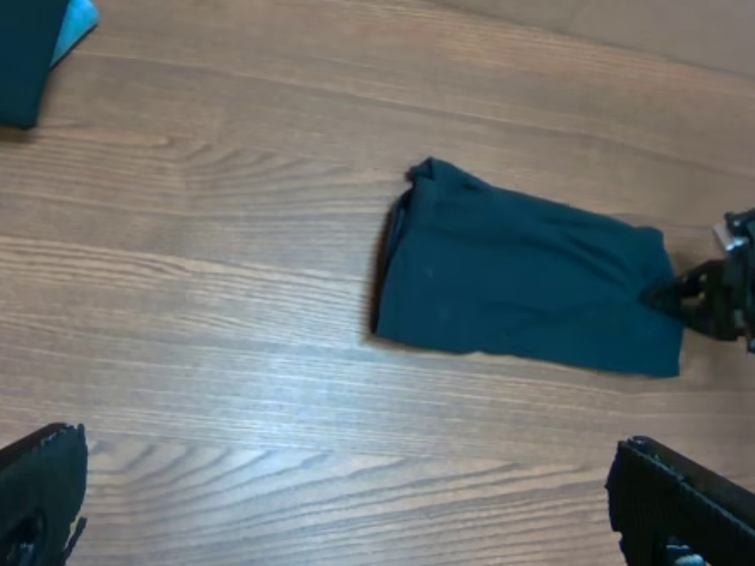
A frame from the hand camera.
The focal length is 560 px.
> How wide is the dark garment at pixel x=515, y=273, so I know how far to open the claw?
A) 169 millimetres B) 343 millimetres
A)
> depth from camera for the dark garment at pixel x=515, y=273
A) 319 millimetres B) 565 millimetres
B)
